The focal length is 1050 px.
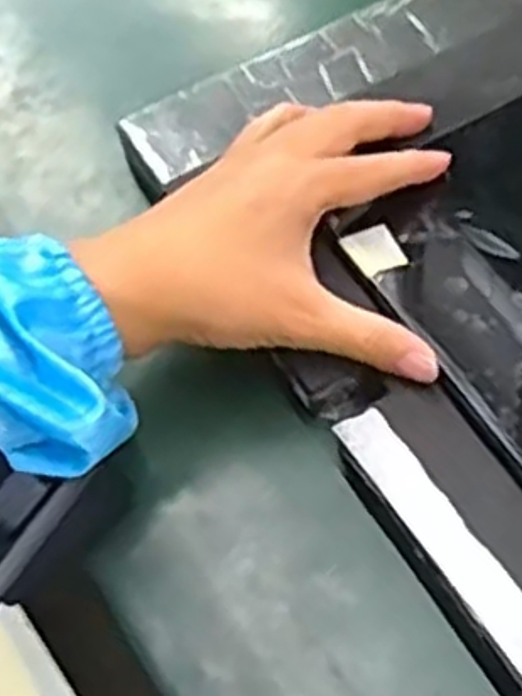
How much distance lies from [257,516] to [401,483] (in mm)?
66

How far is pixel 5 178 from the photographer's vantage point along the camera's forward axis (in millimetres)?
560

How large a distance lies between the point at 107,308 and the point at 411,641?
0.581 ft

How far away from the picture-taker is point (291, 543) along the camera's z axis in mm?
443

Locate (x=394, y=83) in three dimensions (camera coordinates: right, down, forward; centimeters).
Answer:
(6.9, -13.2, 55.4)

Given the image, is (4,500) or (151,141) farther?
(151,141)

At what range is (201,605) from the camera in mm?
427

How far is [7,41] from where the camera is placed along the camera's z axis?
2.028ft

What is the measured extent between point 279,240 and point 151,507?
0.12 m

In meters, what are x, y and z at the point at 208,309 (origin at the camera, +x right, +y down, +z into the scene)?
(-0.020, -0.014, 0.431)

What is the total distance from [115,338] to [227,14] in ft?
0.90

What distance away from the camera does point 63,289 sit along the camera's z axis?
16.24 inches

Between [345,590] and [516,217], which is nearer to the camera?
[345,590]

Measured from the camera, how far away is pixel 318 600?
1.399 ft

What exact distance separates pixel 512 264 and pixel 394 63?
0.480 ft

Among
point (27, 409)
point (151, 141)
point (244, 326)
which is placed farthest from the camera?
point (151, 141)

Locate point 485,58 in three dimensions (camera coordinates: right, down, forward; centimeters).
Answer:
(11.5, -14.5, 55.0)

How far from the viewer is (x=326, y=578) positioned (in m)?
0.43

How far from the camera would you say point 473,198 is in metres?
0.48

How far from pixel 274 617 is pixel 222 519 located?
51 mm

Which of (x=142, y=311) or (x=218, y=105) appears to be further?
(x=218, y=105)

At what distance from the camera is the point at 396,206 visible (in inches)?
19.16

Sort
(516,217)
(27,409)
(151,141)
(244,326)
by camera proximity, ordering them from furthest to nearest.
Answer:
(151,141), (516,217), (244,326), (27,409)
